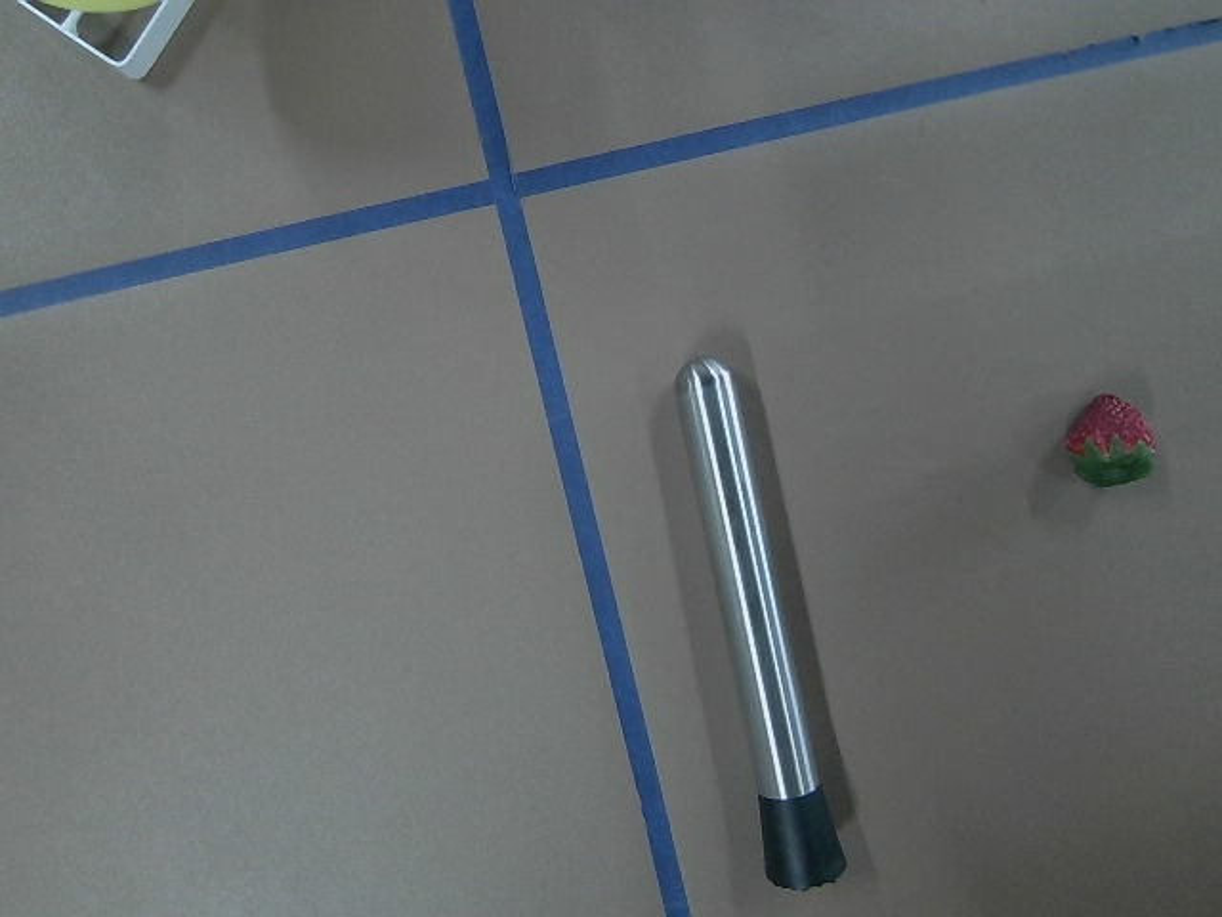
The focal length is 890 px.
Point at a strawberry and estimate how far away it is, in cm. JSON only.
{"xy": [1110, 444], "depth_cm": 34.1}
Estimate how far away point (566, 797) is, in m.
0.363
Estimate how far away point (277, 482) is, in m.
0.353
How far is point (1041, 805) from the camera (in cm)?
37.2
